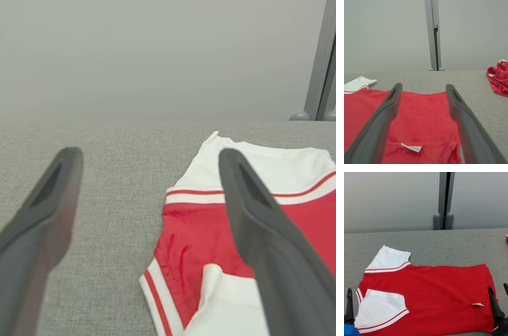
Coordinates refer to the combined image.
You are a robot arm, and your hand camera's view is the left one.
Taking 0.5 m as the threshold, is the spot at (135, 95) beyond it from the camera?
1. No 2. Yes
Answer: 2
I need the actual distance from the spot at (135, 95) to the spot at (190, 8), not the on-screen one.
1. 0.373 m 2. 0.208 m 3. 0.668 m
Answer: 2
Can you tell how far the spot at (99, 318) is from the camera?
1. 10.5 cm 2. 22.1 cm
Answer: 2
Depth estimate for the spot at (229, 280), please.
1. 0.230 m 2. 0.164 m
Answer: 1
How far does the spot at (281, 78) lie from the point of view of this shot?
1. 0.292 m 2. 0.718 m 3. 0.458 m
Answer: 2
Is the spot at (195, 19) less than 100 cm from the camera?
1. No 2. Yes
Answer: 2
